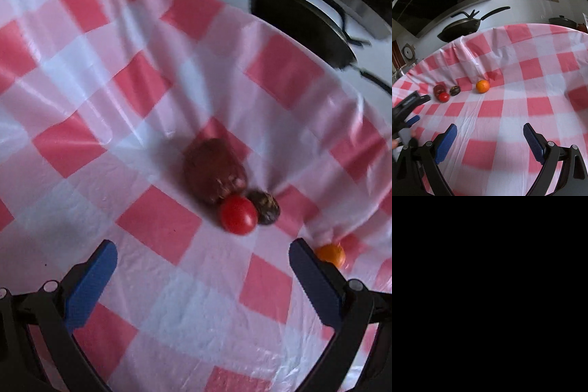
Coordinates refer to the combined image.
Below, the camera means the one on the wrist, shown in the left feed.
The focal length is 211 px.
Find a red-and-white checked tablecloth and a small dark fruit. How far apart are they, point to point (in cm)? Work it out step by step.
Red-and-white checked tablecloth: at (153, 217), depth ≈ 16.5 cm
Small dark fruit: at (264, 206), depth ≈ 21.0 cm
Gap in the image plane ≈ 10.3 cm
Depth gap = 21.0 − 16.5 = 4.5 cm
Total distance = √(gap in the image plane² + depth gap²) = √(10.3² + 4.5²) = 11.2 cm
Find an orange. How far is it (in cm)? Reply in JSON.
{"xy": [330, 254], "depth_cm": 20.4}
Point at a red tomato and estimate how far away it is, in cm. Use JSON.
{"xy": [238, 214], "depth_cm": 17.5}
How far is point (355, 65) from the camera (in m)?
0.334
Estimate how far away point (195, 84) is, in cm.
19.6
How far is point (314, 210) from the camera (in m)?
0.223
